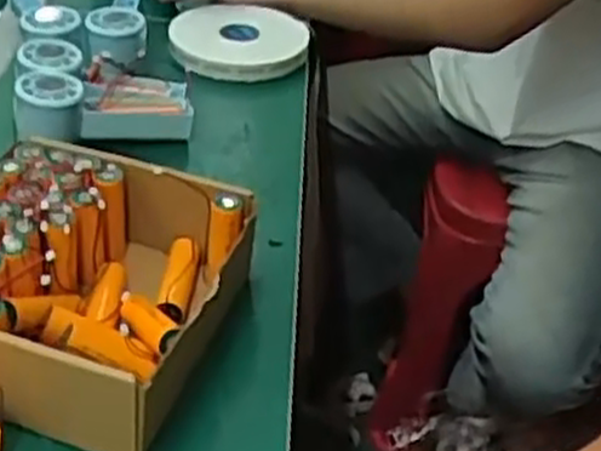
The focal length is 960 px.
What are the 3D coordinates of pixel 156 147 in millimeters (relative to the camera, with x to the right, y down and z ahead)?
(-127, -69, 845)

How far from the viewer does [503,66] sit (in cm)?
134.8

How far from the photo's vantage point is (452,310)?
1449 mm

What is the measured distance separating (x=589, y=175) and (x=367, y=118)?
0.348m

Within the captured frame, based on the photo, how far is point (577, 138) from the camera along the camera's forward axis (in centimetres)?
124.8

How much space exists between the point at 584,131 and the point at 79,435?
2.876 feet

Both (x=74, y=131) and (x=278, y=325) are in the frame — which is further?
(x=74, y=131)

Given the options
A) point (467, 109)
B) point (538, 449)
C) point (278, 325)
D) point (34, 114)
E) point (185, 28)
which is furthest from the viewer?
point (467, 109)

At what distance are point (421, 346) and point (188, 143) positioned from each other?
0.736m

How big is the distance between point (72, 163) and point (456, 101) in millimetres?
839

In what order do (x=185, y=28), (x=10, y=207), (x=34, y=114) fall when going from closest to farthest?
(x=10, y=207) → (x=34, y=114) → (x=185, y=28)

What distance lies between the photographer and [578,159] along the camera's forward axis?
48.23 inches

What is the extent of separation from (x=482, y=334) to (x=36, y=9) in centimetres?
57.1

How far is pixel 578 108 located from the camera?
1225 millimetres

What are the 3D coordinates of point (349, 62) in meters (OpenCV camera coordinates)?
(0.076, -0.255, 1.504)

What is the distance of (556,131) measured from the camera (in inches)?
48.90

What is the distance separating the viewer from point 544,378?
101.7 cm

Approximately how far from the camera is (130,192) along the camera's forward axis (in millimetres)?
691

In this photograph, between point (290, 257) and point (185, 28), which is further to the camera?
point (185, 28)

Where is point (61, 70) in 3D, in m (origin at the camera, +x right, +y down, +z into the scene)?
(-0.207, -0.134, 0.819)

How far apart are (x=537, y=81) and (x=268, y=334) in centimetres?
65.3

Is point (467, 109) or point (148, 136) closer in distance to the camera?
point (148, 136)

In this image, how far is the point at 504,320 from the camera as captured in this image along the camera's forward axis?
1.047 m
